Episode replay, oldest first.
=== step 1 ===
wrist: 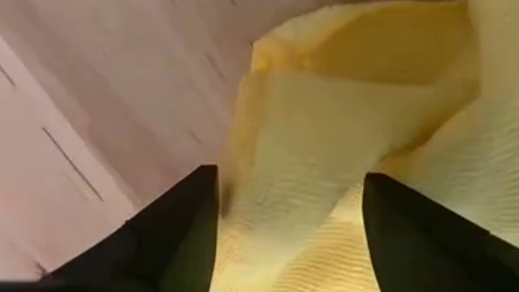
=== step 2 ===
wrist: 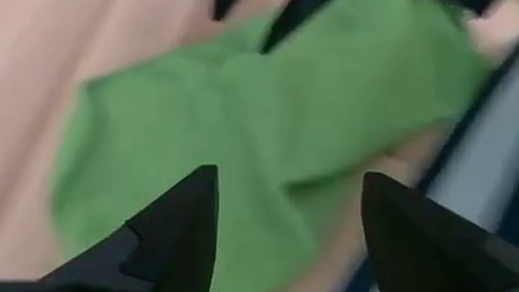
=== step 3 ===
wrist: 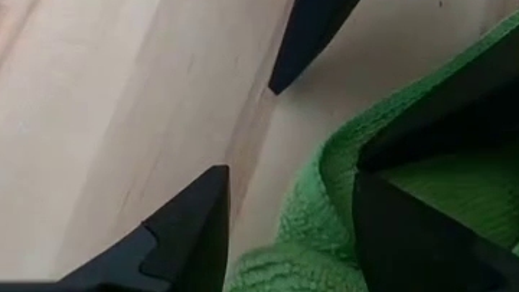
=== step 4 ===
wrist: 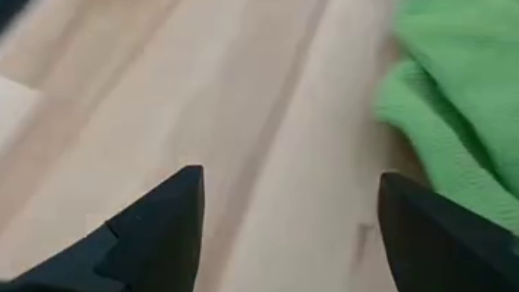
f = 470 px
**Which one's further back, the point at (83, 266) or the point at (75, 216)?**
point at (75, 216)

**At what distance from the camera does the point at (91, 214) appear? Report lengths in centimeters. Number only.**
18.4

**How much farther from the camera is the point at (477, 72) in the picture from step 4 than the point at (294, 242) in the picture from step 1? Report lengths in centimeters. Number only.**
8.6

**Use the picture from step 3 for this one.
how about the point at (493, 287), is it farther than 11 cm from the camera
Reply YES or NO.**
NO

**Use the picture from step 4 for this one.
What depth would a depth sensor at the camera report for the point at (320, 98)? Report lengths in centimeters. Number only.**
22.0

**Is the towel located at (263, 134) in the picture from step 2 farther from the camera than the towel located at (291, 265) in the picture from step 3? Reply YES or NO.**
YES

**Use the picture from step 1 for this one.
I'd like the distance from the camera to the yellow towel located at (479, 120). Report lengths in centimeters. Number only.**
10.7

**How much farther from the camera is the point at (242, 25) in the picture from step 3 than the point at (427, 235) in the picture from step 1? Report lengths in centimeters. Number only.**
6.0

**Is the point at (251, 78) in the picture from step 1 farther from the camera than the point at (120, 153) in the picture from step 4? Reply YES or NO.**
NO

